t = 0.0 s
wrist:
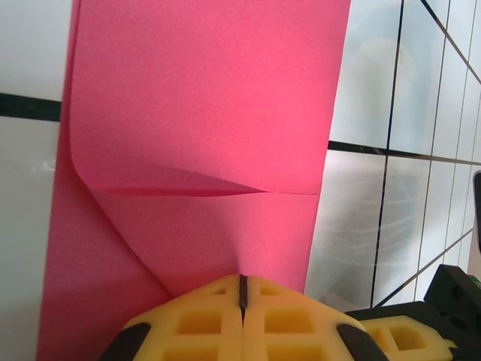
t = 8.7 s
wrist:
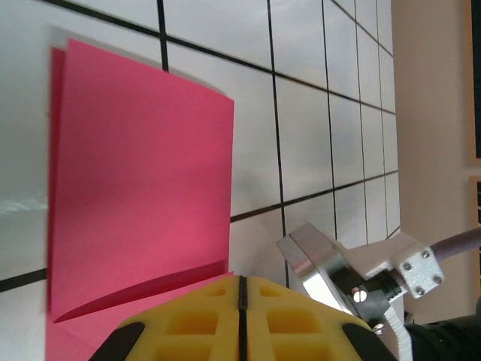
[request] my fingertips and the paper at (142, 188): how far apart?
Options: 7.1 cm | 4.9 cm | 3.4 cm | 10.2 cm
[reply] 7.1 cm
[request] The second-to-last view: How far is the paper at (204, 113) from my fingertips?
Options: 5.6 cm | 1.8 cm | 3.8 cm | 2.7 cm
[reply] 5.6 cm
